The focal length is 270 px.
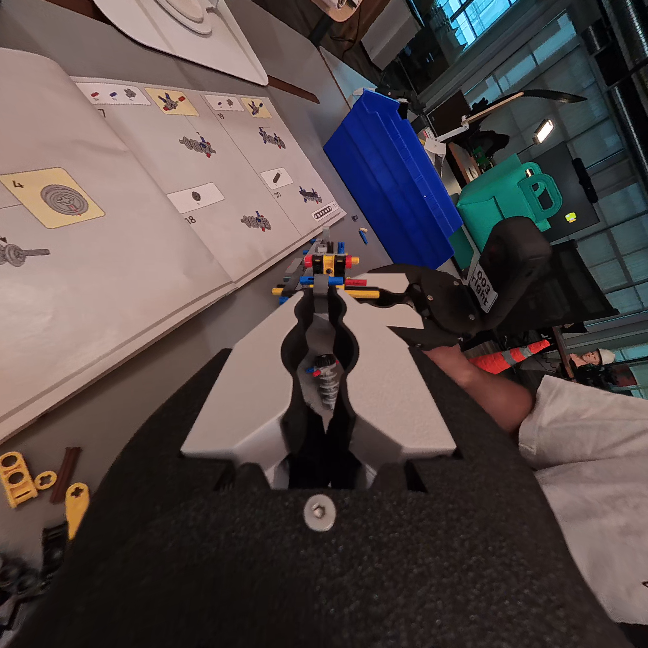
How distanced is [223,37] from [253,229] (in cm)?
30.0

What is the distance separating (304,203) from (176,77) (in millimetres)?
176

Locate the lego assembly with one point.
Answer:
(324,270)

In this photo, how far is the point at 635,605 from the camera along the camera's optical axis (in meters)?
0.229

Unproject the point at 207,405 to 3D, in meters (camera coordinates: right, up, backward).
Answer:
(-0.032, -0.022, -0.075)

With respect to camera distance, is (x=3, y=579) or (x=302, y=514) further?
(x=3, y=579)

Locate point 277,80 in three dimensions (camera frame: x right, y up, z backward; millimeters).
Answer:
(-74, 390, -435)

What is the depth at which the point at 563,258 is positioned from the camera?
1.202 meters

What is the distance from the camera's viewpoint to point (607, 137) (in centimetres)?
478.2

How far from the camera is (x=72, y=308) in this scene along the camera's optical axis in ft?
0.491

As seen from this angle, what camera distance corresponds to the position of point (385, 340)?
0.100m

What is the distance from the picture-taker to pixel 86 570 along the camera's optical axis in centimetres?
4.6

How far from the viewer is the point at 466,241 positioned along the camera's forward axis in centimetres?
110.3

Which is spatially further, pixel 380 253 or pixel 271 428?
pixel 380 253

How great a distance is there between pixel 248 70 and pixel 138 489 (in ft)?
1.658

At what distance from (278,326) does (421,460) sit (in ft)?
0.222

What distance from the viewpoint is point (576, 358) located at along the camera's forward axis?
3.157 m

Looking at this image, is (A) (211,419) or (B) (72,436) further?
(B) (72,436)
